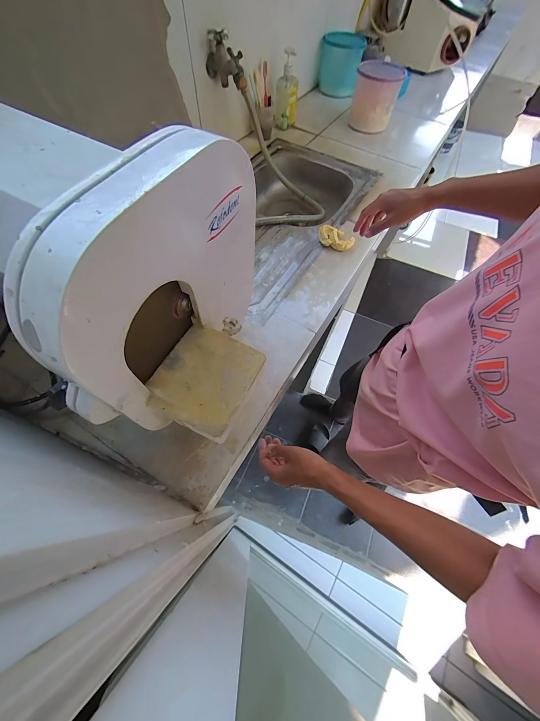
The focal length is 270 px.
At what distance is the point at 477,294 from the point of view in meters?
0.272

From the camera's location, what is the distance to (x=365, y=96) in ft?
3.170

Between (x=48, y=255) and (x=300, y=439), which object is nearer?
(x=48, y=255)

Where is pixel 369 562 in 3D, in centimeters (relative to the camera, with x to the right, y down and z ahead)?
(40.6, 82.2, 109.2)

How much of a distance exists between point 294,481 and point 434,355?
273 millimetres

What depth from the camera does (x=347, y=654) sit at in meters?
0.858

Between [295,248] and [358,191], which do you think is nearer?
[295,248]

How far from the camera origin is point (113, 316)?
0.713 feet

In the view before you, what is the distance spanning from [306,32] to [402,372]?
1.416 meters

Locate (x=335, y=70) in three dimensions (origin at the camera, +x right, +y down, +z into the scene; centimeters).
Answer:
(26.4, -117.8, 108.6)

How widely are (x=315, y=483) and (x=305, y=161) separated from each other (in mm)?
1035

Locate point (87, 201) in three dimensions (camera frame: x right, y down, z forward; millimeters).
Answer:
(-126, -109, 184)

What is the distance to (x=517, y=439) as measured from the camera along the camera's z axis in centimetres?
20.8

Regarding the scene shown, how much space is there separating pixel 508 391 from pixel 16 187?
449 mm

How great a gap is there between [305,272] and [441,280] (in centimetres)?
169.7

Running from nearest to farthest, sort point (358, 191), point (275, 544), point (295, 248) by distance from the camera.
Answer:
1. point (295, 248)
2. point (358, 191)
3. point (275, 544)

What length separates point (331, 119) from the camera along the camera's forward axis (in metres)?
1.078

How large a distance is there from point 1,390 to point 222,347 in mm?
443

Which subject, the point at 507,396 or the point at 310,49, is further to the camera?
the point at 310,49

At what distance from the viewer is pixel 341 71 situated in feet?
3.575

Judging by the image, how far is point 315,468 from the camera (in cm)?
40.1

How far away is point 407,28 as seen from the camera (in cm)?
121.1

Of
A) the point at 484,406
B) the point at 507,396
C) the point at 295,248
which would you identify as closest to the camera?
the point at 507,396
